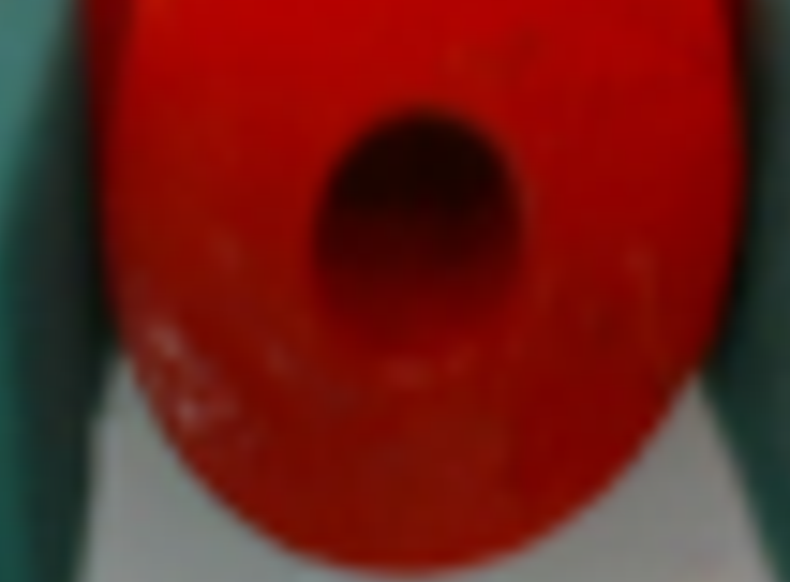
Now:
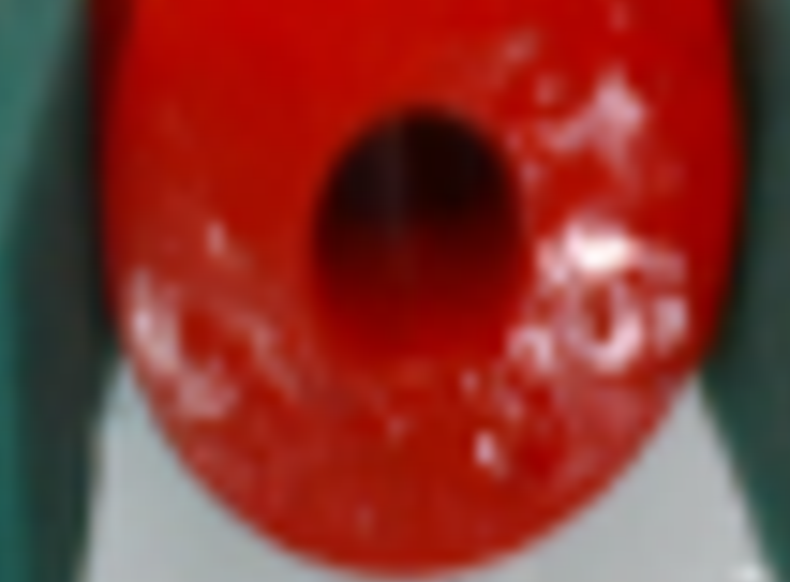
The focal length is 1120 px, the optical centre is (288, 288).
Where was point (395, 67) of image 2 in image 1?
moved
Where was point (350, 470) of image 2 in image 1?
moved
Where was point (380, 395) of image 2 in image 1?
moved
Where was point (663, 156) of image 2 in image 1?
moved
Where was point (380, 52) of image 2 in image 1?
moved
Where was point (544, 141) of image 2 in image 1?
moved
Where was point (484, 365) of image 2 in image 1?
moved
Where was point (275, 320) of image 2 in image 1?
moved
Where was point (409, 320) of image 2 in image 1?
moved
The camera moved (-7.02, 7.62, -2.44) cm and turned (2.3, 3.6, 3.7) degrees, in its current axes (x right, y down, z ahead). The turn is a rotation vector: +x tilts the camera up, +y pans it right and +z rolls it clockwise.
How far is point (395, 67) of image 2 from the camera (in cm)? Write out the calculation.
In image 1: it moved, so can't triangulate
Depth by eye ≈ 9.5 cm
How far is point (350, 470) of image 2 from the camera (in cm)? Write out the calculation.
In image 1: it moved, so can't triangulate
Depth by eye ≈ 10.9 cm
